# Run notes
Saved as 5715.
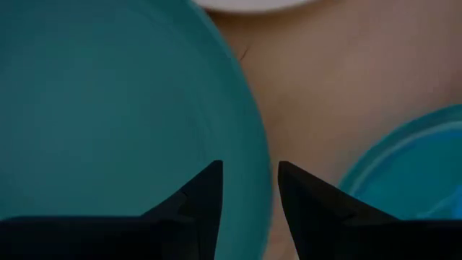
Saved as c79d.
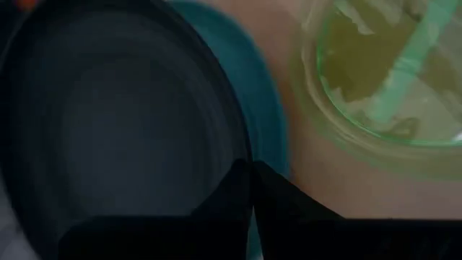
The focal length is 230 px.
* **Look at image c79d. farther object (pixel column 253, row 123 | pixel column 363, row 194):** Pixel column 253, row 123.
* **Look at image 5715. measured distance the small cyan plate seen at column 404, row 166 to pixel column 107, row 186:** 0.178 m.
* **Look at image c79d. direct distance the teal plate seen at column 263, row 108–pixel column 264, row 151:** 0.031 m.
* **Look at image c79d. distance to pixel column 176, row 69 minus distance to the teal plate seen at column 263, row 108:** -0.035 m.
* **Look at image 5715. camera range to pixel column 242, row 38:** 0.128 m.
